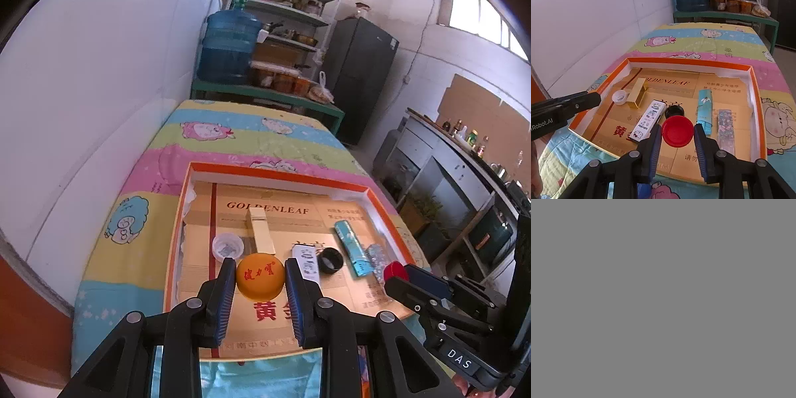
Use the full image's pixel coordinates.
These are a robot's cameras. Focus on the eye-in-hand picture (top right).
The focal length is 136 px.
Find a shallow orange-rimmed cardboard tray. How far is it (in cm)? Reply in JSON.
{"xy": [757, 93], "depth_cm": 19.7}
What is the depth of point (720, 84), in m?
0.264
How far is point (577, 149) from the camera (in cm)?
17.8
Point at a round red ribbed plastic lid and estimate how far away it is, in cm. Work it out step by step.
Position in the image: (677, 130)
Edges: (677, 115), (677, 148)
Apparent span = 148 - 115 = 33 px
Physical span: about 3.1 cm
Distance from the camera = focal length * physical span / apparent span = 136 * 3.1 / 33 = 12.8 cm
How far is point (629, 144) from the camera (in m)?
0.188
